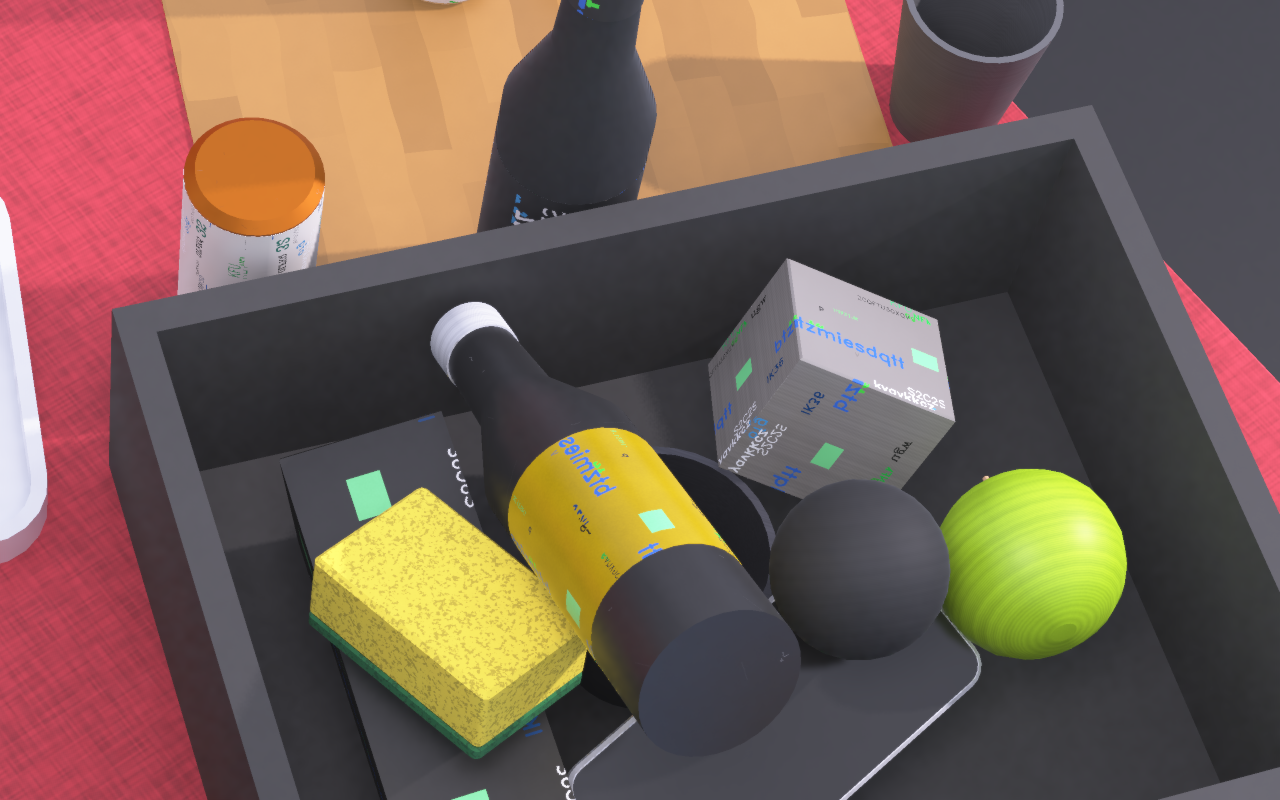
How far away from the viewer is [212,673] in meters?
1.271

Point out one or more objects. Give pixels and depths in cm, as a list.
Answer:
- sponge (446, 622): 125.7 cm
- box (828, 386): 134.0 cm

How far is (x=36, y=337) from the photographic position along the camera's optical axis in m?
1.444

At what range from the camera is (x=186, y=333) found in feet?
4.341

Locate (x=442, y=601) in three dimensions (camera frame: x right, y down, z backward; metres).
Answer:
(-0.070, 0.071, -1.263)

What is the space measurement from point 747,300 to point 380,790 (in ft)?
0.859

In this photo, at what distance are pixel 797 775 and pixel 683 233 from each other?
214 mm

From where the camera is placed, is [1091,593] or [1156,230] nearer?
[1091,593]

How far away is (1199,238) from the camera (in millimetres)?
2615

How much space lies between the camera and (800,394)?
4.404ft

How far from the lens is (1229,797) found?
1.280 meters

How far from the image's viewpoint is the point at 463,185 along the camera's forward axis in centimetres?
150.7

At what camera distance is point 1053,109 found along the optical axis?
2.655 meters

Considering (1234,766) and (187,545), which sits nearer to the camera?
(187,545)

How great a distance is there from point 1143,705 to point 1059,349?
6.06 inches

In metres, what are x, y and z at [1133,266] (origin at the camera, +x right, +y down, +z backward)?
(0.192, -0.052, -1.389)

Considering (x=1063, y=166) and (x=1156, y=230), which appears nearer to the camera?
(x=1063, y=166)

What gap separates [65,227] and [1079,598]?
450mm
